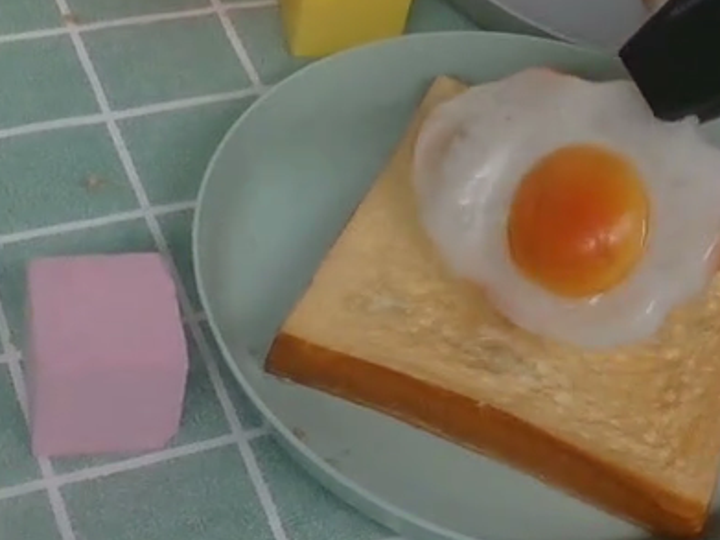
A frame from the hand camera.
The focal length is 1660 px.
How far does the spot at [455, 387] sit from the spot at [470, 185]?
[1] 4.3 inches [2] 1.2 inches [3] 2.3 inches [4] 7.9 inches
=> 3
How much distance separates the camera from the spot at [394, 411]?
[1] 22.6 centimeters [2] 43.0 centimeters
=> 2
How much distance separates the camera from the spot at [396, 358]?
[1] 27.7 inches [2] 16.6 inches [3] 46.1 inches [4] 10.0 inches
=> 2
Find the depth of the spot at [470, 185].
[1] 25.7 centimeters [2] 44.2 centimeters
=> 2
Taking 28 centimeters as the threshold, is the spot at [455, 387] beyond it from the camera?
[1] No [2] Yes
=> 2
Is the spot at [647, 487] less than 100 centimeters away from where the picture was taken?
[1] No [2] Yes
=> 2
